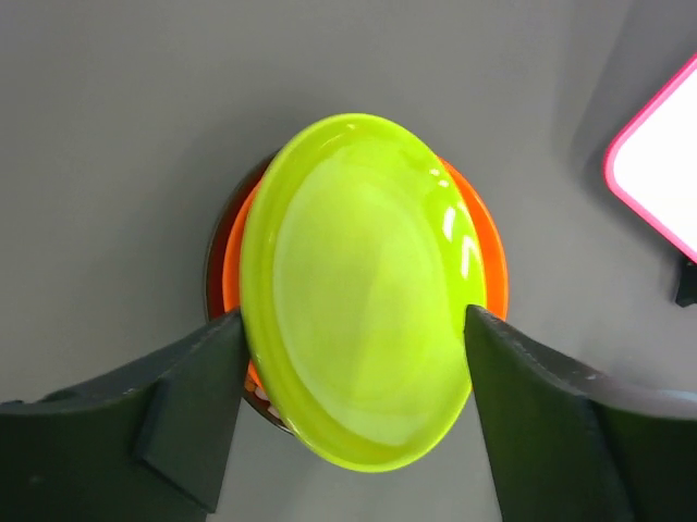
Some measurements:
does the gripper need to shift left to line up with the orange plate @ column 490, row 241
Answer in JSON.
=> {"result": false}
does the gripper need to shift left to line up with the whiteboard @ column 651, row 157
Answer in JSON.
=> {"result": false}
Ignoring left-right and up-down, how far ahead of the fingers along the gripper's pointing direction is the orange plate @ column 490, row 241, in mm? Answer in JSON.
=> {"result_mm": 76}
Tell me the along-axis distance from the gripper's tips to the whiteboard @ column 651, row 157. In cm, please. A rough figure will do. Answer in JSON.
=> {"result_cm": 14}
